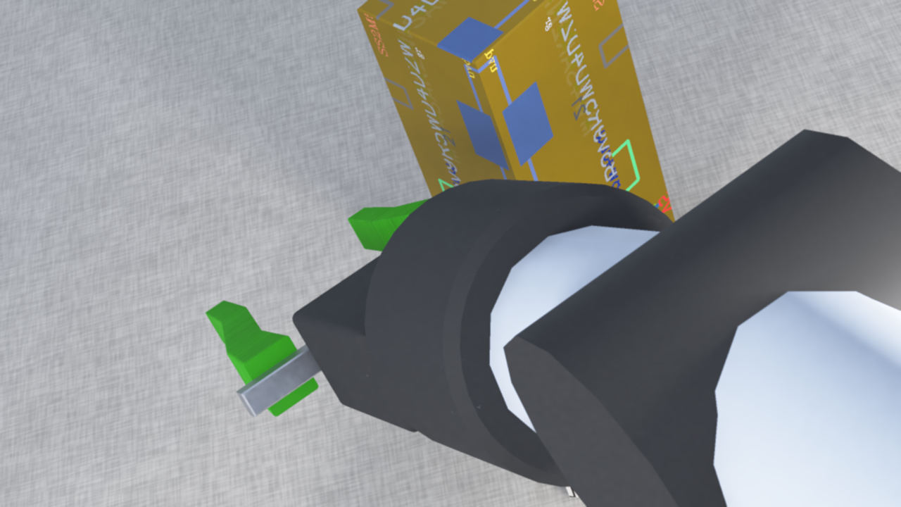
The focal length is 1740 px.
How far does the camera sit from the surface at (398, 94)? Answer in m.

The depth is 0.703 meters.

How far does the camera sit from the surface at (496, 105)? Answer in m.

The depth is 0.651 meters.

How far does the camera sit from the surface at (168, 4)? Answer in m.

The depth is 1.050 meters.

